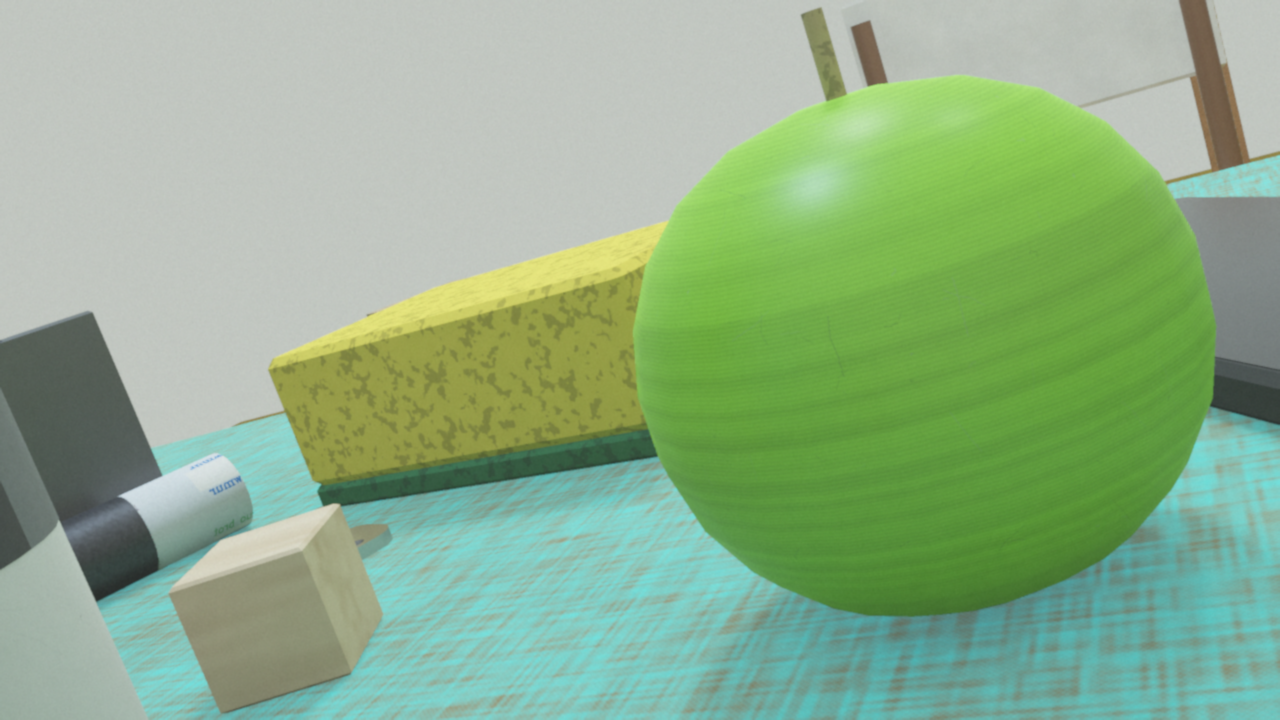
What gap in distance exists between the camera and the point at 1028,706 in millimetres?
114

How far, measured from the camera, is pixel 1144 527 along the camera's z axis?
0.465 ft

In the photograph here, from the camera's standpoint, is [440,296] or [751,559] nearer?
[751,559]

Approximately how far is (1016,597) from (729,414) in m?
0.04

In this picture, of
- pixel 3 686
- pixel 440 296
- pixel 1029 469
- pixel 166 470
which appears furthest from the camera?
pixel 166 470

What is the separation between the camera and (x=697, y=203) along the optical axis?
12.8 cm

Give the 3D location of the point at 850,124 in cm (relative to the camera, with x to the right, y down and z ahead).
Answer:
(2.2, -2.4, 12.0)

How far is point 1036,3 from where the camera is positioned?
143.0 centimetres

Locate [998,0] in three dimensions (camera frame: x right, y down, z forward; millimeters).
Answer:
(444, -445, 1448)

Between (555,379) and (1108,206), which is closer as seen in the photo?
(1108,206)

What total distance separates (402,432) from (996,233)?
19.0cm

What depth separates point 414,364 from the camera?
0.870 feet

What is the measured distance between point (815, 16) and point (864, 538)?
0.191 ft

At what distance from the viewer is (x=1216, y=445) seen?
0.16 metres

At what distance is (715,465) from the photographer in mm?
122

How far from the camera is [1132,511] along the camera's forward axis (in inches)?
4.64

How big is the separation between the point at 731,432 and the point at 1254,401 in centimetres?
8.4
